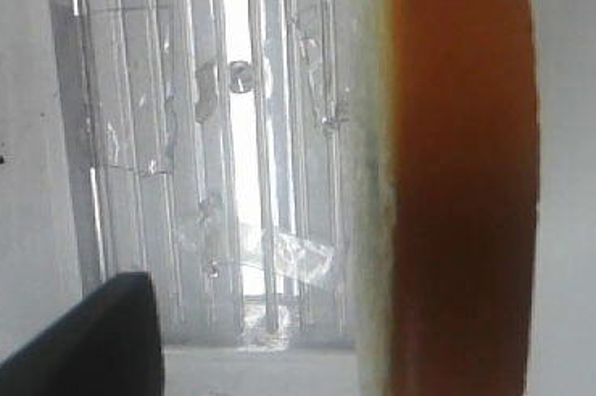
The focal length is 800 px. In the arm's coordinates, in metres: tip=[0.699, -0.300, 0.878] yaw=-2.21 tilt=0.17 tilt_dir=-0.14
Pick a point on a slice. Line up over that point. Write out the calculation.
Slice: pixel (443, 147)
Where the gripper would land: (390, 318)
Offset right in the picture ≈ 0.006 m
Offset up in the picture ≈ 0.028 m
Picture right, in the arm's axes = (cos(yaw), sin(yaw)) = (cos(-2.21), sin(-2.21)) = (-0.597, -0.803)
Picture up, in the arm's axes = (-sin(yaw), cos(yaw)) = (0.803, -0.597)
Move = offset right · picture right + offset up · picture up = 0.006 · (-0.597, -0.803) + 0.028 · (0.803, -0.597) = (0.019, -0.022) m
New position = tip + move = (0.699, -0.300) + (0.019, -0.022) = (0.718, -0.322) m
Distance to move = √(0.019² + (-0.022)²) = 0.029 m
Lined up before moving (within 0.02 m)? 0.029 ≥ 0.02, so no
